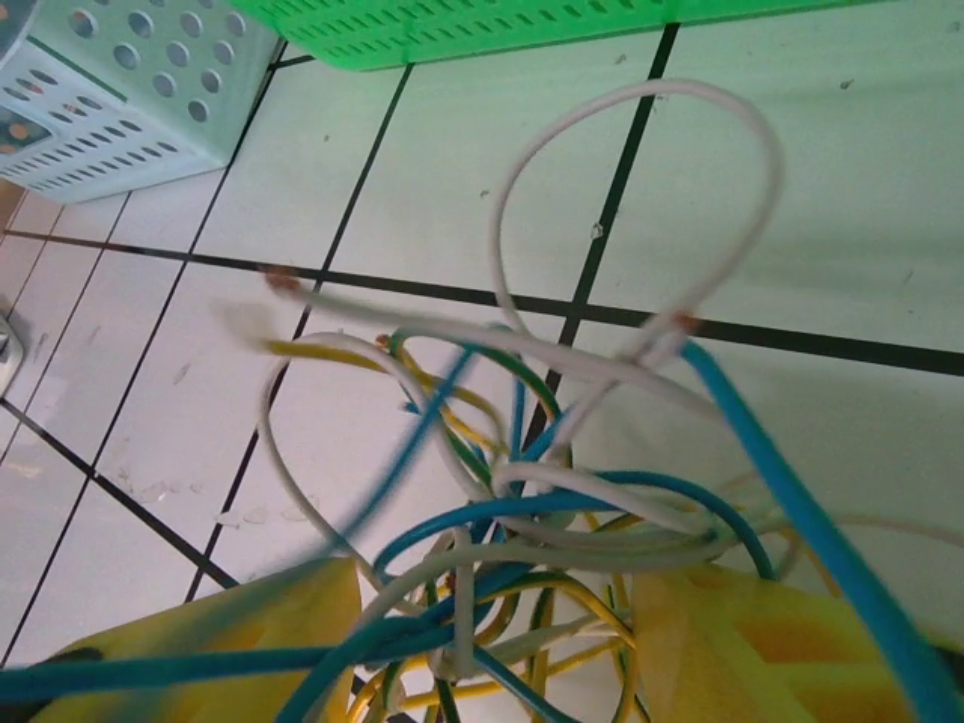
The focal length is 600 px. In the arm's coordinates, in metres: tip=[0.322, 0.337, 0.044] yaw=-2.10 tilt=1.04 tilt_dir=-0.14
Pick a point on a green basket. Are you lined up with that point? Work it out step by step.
Green basket: at (353, 33)
Going straight down, the gripper lands at: (576, 600)
Gap right in the image ≈ -0.046 m
Gap up in the image ≈ 0.170 m
Image right, in the arm's axes = (cos(yaw), sin(yaw)) = (cos(-2.10), sin(-2.10)) = (-0.505, -0.863)
Image up, in the arm's axes = (-sin(yaw), cos(yaw)) = (0.863, -0.505)
Move = gap right · image right + gap up · image up = -0.046 · (-0.505, -0.863) + 0.170 · (0.863, -0.505) = (0.170, -0.046) m
Target = tip + move = (0.322, 0.337) + (0.170, -0.046) = (0.492, 0.291) m
Length of the move = √(0.170² + (-0.046)²) = 0.176 m
Lined up (within 0.02 m)? 0.176 ≥ 0.02, so no
